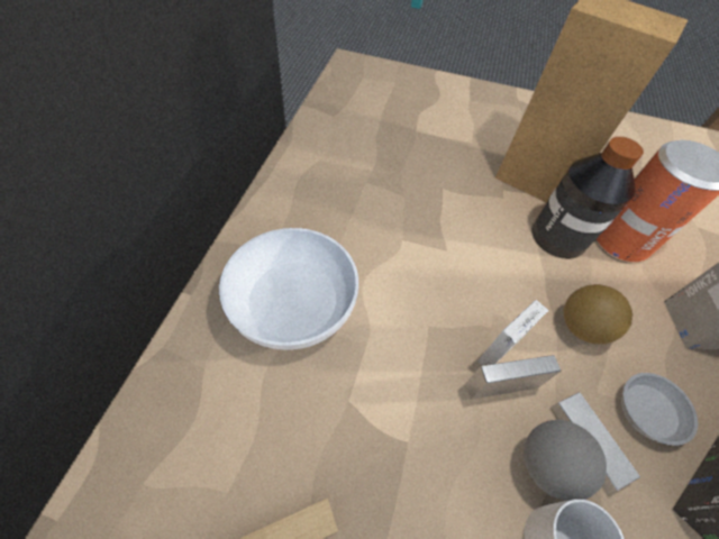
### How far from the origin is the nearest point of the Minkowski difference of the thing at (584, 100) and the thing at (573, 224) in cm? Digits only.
1.2

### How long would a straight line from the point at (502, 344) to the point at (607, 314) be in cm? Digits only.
10.5

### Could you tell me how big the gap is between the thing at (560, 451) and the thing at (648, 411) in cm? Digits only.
5.6

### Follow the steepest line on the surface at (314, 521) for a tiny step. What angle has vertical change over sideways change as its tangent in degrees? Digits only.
0

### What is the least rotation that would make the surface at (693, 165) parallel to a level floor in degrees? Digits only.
0

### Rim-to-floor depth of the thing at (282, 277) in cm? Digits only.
3.2

